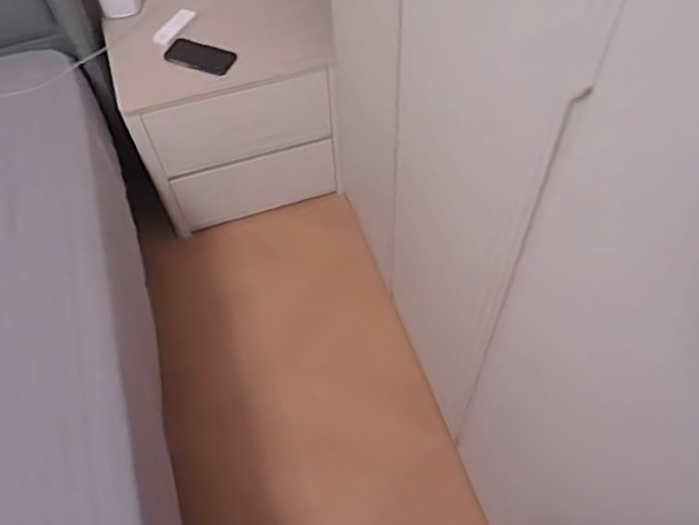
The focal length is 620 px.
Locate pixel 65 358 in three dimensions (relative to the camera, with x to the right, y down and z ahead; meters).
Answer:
(-0.481, 0.161, 1.088)

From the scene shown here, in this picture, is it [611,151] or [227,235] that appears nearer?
[611,151]

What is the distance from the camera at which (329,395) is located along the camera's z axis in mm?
1726

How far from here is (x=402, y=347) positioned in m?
1.730

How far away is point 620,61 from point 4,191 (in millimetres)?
1254

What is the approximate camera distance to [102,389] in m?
1.053

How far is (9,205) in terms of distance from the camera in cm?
130.1

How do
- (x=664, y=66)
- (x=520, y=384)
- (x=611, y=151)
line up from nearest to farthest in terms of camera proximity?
(x=664, y=66)
(x=611, y=151)
(x=520, y=384)

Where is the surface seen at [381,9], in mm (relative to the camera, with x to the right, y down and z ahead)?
(55, -424, 1024)

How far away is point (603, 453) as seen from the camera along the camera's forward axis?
769mm

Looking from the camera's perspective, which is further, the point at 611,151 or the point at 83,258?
the point at 83,258

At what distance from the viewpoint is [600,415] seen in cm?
73.8

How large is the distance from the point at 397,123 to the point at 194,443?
0.991m

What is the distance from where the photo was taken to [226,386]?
171.9 cm

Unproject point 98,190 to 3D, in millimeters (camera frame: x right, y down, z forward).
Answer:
(-521, -150, 1319)

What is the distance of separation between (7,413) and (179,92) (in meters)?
0.852

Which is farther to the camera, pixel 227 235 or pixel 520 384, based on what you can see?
pixel 227 235

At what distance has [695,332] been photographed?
54.0 centimetres

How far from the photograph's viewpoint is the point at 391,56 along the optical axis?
1.060 m

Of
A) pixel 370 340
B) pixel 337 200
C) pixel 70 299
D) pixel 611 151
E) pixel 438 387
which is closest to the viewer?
pixel 611 151

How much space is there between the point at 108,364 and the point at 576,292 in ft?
2.556

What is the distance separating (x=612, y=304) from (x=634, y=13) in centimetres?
30.0

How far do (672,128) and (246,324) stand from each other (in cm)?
147.9
